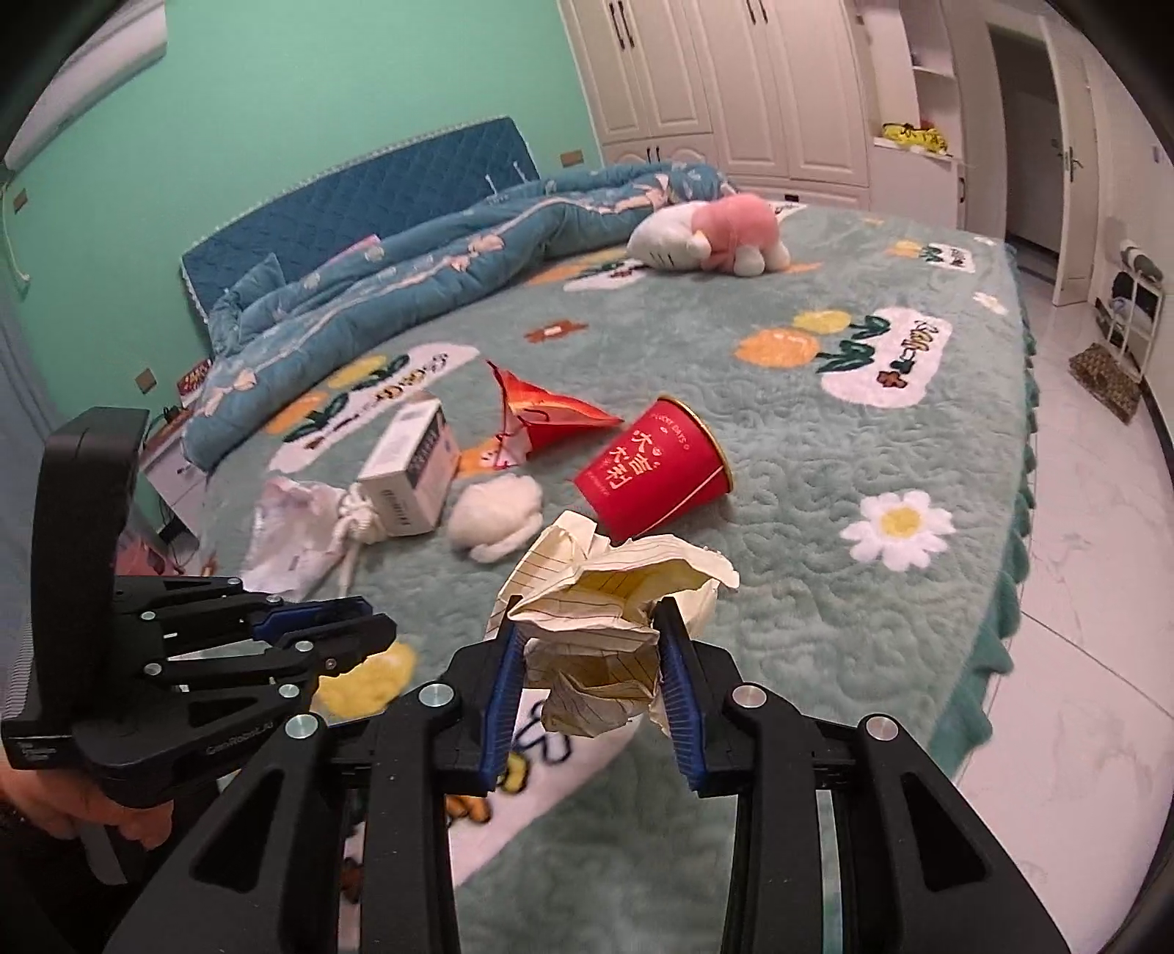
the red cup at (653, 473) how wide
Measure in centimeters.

8

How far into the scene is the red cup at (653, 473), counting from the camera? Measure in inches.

10

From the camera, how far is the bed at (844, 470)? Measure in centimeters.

28

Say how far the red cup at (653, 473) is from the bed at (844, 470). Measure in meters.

0.14

